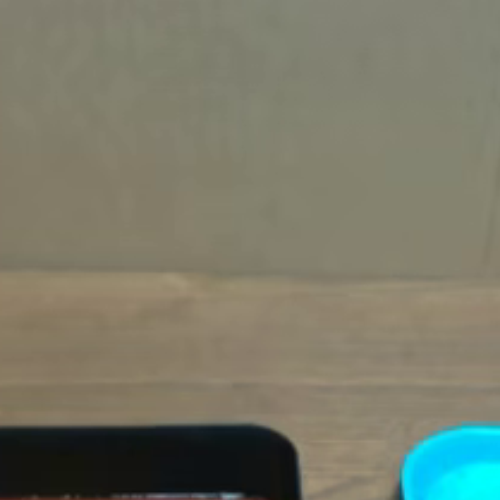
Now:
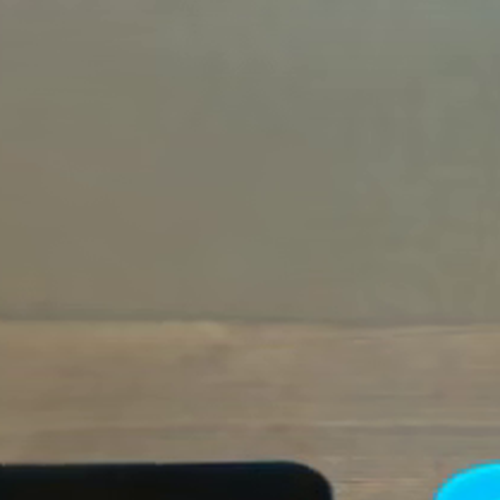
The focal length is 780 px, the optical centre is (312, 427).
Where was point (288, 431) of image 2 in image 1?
[252, 390]
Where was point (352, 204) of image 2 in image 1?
[321, 150]
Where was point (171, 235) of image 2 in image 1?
[129, 180]
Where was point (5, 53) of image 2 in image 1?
out of view
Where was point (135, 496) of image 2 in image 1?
[90, 460]
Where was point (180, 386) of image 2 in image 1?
[140, 341]
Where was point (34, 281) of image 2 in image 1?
out of view
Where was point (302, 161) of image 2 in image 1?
[269, 103]
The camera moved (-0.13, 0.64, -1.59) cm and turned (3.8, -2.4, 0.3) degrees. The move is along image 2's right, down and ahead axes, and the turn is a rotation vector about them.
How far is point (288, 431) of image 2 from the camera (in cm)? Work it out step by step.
In image 1: (252, 390)
Lens distortion: small
With the camera's turn undone = (252, 390) rotated by (-3.8, 2.4, -0.3) degrees = (285, 442)
Parallax in y = 442 - 431 = 11 px
Pixels from centre = 442 - 427 = 15 px
Depth = (focal length * move down - pixels from centre * move ahead) / parallax = (780 * 0.64 - 15 * (-1.59)) / 11 = (499.2 - (-23.85)) / 11 = 523.05 / 11 = 47.5 cm
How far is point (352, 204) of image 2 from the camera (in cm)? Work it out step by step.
In image 1: (321, 150)
Lens distortion: small
With the camera's turn undone = (321, 150) rotated by (-3.8, 2.4, -0.3) degrees = (352, 207)
Parallax in y = 207 - 204 = 3 px, too small to triangulate
Depth by eye ~ 58.0 cm
